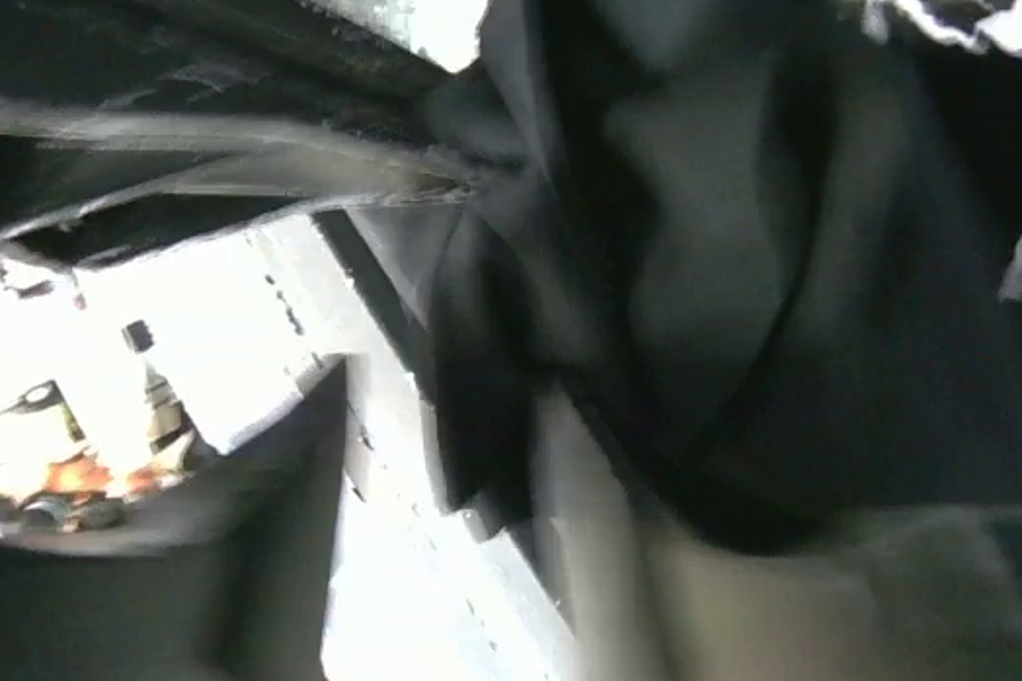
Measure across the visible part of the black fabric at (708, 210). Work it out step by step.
Actual size ≈ 7.3 cm
Edges: (469, 206), (984, 215)
Size in pixels = √((984 − 469)² + (215 − 206)²) = 515 px
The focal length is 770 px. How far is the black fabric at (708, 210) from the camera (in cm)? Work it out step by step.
Depth = focal length × actual size ÷ size in pixels = 770 × 7.3 ÷ 515 = 10.9 cm
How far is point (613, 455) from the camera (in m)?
0.094
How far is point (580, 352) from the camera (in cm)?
12.3
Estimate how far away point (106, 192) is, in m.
0.119
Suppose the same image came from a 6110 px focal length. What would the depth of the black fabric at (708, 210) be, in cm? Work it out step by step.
Depth = focal length × actual size ÷ size in pixels = 6110 × 7.3 ÷ 515 = 86.6 cm
